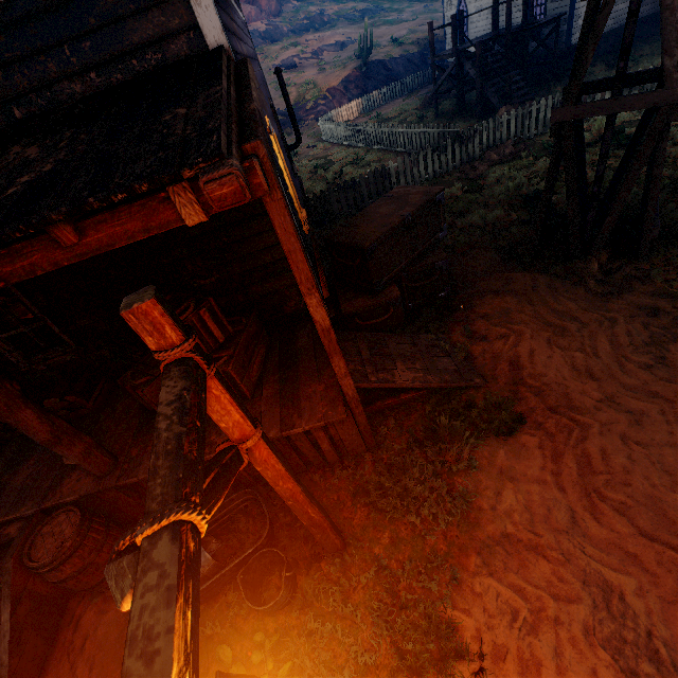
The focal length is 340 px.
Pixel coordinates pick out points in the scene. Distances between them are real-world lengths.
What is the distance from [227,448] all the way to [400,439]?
110 inches

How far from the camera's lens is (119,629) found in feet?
12.2

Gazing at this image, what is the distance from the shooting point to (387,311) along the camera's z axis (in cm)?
563

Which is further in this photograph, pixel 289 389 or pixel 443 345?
pixel 443 345

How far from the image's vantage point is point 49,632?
12.4ft

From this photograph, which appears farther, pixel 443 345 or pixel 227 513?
pixel 443 345

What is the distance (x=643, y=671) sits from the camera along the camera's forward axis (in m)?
2.52

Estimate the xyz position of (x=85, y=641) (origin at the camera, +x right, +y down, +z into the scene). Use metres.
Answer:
(-2.78, 3.32, 3.72)

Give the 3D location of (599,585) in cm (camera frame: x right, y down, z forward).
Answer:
(226, 214, 294)

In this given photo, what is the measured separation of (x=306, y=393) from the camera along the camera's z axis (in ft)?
13.5

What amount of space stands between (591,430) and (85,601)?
6.27m

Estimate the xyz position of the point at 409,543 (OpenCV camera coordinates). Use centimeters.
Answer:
(74, 214, 354)

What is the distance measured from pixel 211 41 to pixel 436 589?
5491 millimetres

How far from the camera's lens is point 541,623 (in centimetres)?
285

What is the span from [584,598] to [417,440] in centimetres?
201

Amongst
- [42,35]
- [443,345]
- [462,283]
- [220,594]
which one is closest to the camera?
[42,35]

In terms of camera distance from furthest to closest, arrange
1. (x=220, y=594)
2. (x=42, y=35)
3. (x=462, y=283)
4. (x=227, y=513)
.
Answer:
(x=462, y=283)
(x=227, y=513)
(x=220, y=594)
(x=42, y=35)

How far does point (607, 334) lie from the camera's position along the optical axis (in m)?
4.71

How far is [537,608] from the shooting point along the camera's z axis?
2.94 meters

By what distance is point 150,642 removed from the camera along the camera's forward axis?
2.71ft

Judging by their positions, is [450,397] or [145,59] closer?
[145,59]

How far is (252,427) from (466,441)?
9.13 feet

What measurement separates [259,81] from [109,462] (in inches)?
274
